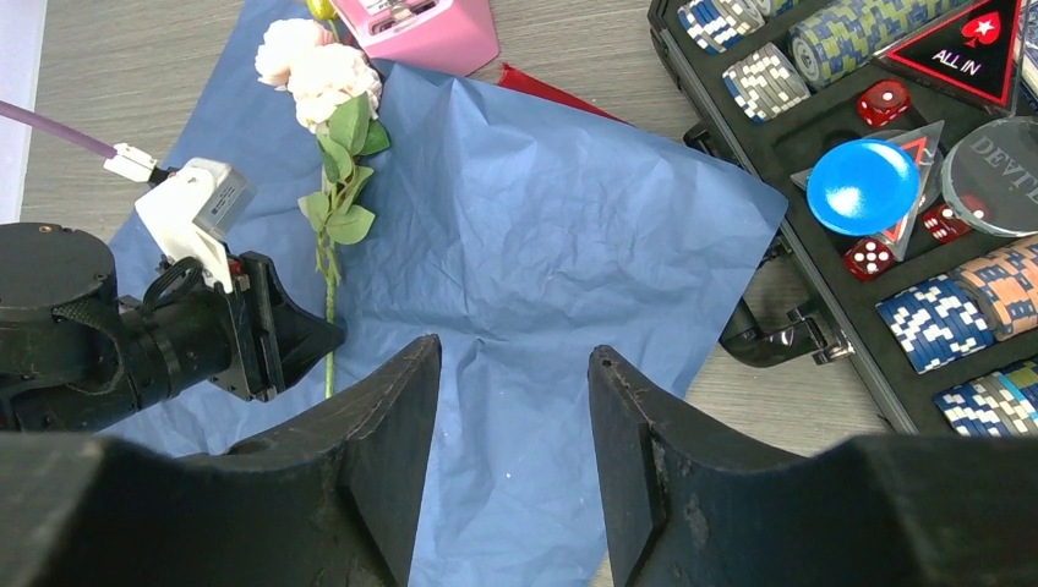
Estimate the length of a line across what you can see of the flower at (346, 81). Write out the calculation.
Physical size ~ 7.1 cm
Endpoints: (293, 94), (378, 74)
Size in the image = sqrt((378 - 293)**2 + (94 - 74)**2) = 87 px
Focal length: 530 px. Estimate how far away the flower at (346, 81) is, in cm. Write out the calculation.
Depth = focal length * physical size / size in the image = 530 * 7.1 / 87 = 43.3 cm
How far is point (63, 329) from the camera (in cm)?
25.6
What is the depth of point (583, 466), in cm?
36.3
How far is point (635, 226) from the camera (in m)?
0.322
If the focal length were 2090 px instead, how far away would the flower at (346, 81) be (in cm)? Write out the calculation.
Depth = focal length * physical size / size in the image = 2090 * 7.1 / 87 = 170.6 cm
